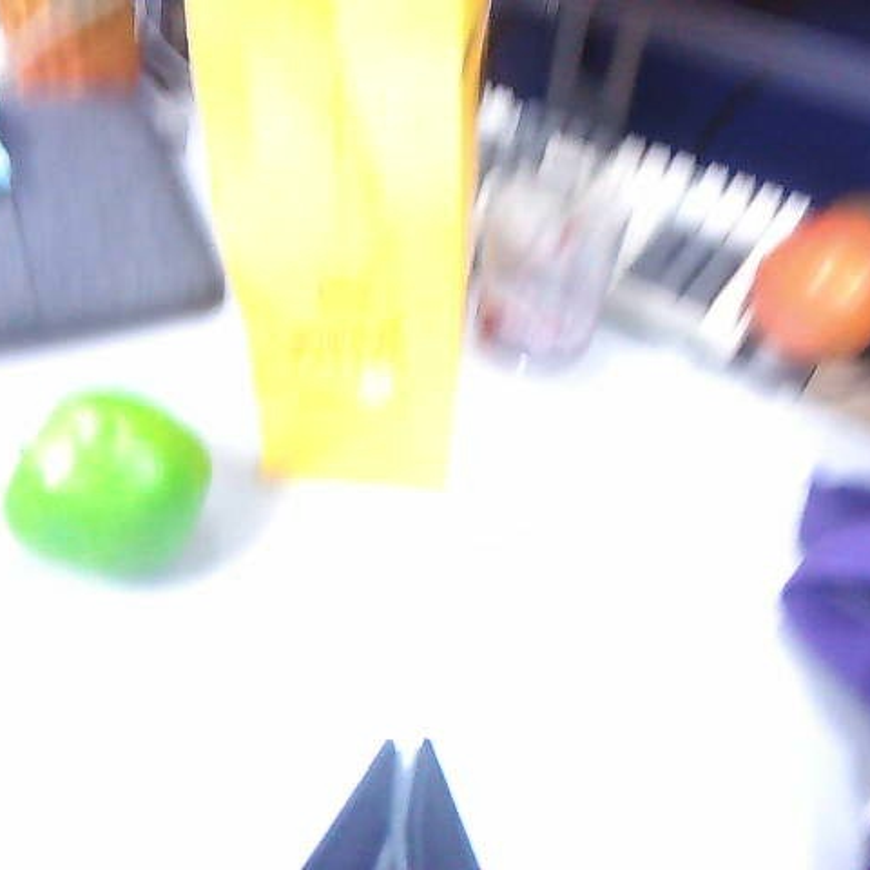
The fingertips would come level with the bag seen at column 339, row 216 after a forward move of 0.23 meters.
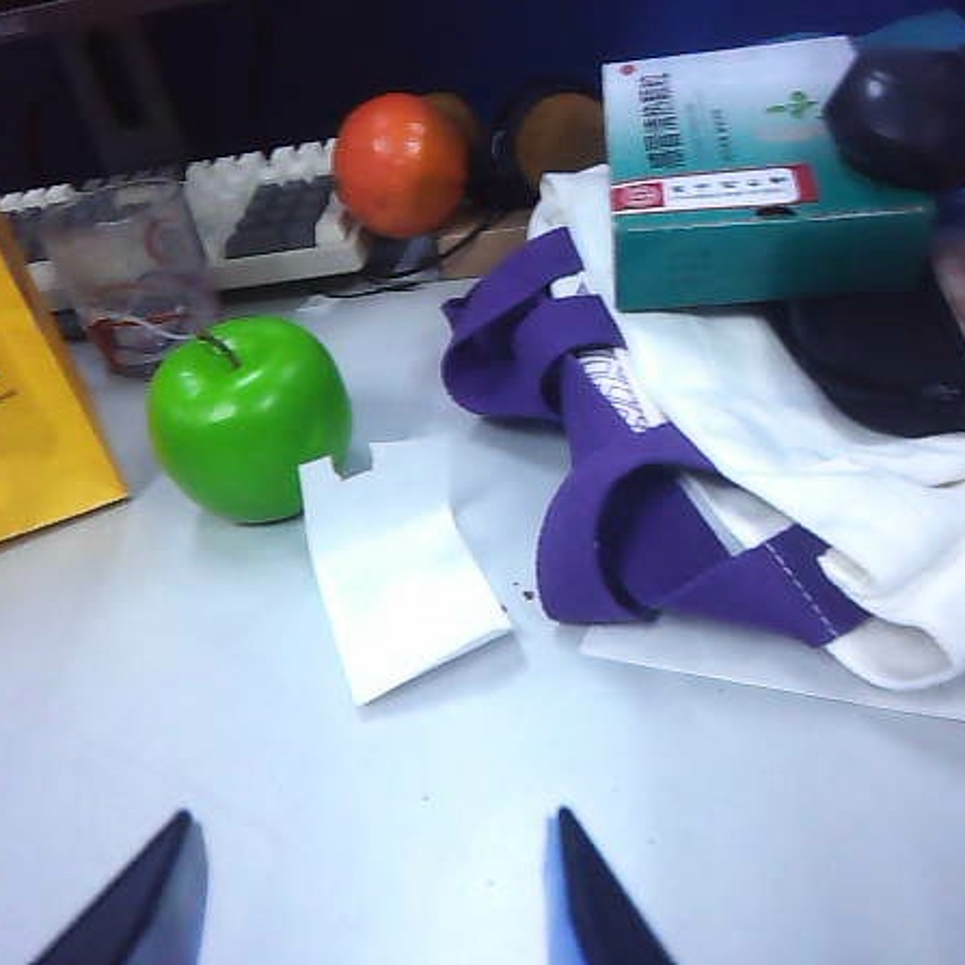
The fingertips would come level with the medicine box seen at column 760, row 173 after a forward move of 0.30 meters.
